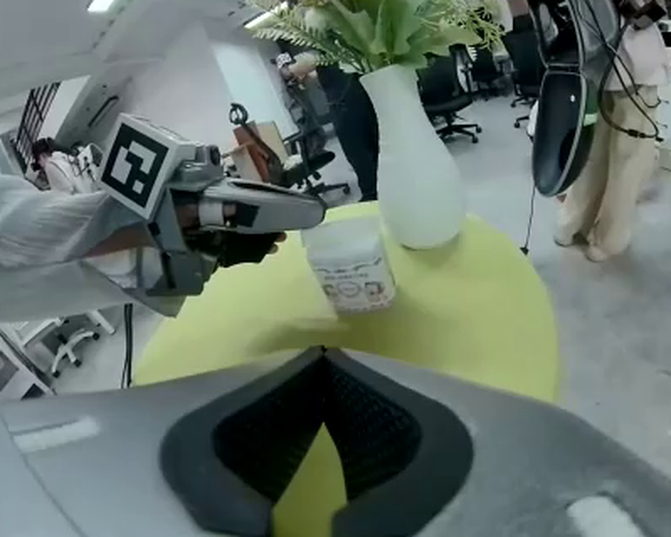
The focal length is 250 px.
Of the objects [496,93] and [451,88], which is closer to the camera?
[451,88]

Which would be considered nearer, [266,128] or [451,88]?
[451,88]

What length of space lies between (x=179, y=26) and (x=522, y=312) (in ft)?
15.03

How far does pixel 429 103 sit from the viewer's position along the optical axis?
2.27m

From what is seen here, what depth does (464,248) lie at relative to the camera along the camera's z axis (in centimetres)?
26.3

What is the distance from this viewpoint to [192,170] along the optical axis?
178 millimetres

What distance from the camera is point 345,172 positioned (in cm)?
260.1

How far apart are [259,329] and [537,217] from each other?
147.4 cm

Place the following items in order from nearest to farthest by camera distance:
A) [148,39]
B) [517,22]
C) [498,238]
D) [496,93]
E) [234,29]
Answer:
1. [498,238]
2. [517,22]
3. [148,39]
4. [234,29]
5. [496,93]

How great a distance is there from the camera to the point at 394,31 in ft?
0.46

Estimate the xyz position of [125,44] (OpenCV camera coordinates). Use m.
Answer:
(-2.738, -2.758, 1.857)

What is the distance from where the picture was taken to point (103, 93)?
2.64 metres

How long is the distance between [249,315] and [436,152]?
28.2 cm

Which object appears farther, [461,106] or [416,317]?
[461,106]

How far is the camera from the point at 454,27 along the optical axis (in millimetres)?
152

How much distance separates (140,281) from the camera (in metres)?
0.21

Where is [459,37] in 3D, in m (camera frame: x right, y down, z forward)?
(0.123, -0.212, 0.166)

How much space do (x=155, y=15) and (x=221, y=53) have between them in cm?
112.8

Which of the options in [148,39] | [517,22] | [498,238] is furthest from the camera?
[148,39]

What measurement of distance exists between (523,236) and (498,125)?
206.8 cm

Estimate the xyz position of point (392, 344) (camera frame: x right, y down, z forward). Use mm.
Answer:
(47, 64, 210)

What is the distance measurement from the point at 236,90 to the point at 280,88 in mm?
1396

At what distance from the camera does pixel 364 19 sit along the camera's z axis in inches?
5.12
